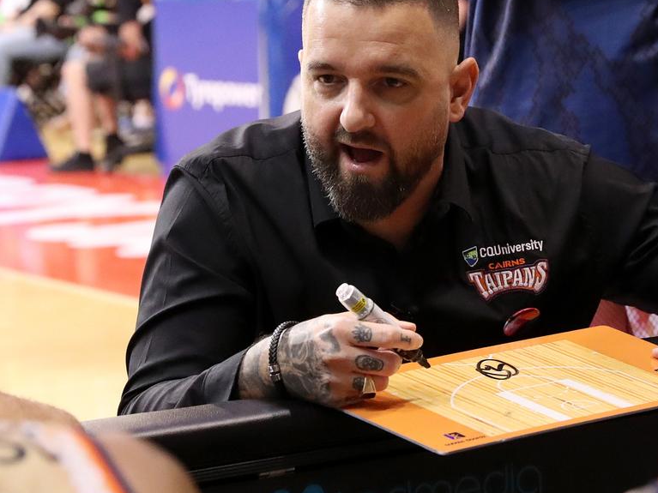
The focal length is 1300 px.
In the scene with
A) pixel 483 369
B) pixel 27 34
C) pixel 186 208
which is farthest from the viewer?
pixel 27 34

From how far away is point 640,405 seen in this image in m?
1.71

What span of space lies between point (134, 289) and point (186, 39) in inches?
117

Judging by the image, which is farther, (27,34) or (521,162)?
(27,34)

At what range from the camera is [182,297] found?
209 cm

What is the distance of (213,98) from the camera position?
8251 mm

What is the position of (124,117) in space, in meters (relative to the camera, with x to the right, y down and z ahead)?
(-1.74, -1.10, 11.13)

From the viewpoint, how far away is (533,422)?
1.62m

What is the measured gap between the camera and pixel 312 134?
7.21 ft

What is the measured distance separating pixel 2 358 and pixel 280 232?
2.81 metres

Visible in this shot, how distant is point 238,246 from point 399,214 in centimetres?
30

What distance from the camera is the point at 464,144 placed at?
242 centimetres

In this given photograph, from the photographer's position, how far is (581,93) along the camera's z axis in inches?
97.2

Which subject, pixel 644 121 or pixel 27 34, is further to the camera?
pixel 27 34

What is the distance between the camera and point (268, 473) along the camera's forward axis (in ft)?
5.23

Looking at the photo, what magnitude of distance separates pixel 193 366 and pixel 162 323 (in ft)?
0.32

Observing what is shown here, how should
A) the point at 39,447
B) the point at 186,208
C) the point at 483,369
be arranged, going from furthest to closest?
the point at 186,208 > the point at 483,369 > the point at 39,447

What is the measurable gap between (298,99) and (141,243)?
3.77 ft

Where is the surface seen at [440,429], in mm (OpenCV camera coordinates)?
(138, 226, 1606)

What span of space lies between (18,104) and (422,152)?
7.97m

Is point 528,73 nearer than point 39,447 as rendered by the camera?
No

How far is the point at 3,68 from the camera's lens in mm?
10508

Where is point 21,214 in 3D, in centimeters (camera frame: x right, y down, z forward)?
(-179, -19, 762)
